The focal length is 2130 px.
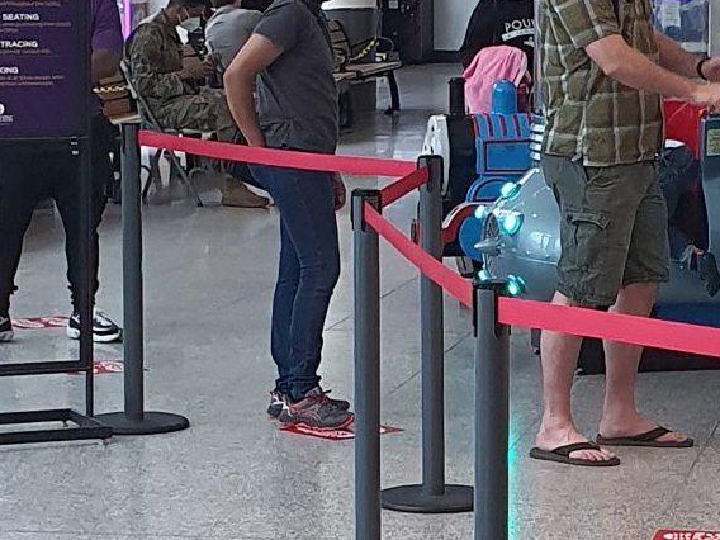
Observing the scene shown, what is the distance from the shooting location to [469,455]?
21.9 feet

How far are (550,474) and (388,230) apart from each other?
62.3 inches

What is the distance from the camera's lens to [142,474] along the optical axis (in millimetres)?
6464

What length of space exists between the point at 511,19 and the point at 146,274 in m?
2.48

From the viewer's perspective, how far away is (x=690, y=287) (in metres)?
7.79

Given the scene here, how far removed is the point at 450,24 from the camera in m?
29.4

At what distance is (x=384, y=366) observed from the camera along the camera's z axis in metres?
8.10

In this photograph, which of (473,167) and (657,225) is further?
(473,167)

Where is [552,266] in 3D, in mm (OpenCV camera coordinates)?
(695, -12, 7708)

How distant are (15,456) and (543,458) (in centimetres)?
165

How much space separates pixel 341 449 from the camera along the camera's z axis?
266 inches

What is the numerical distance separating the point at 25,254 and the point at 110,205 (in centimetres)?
226

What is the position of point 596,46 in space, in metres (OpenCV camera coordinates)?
(0.67, -0.63, 6.04)

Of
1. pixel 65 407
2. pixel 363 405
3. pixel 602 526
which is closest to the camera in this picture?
pixel 363 405

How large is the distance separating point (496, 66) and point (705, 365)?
2527 millimetres

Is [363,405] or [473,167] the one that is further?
[473,167]

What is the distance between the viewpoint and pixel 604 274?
20.6 ft

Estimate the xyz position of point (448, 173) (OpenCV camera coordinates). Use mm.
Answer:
(394, -433, 9558)

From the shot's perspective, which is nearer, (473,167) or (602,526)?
(602,526)

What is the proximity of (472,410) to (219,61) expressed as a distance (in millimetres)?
5595

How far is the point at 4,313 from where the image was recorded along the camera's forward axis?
28.7 feet

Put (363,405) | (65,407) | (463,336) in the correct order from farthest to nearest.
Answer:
(463,336) > (65,407) > (363,405)

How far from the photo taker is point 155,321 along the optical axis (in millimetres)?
9327
